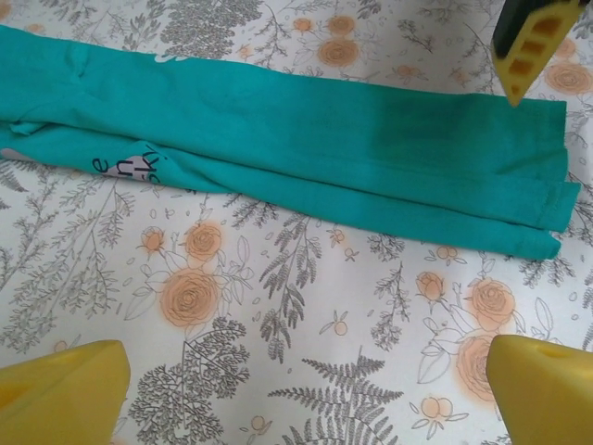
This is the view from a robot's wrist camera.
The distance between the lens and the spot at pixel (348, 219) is 257 mm.
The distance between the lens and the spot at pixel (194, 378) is 221 mm.
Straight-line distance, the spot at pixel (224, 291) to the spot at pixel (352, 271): 88 mm.
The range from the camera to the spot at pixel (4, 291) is 256 mm.
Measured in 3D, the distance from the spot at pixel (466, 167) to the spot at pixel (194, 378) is 233 mm.
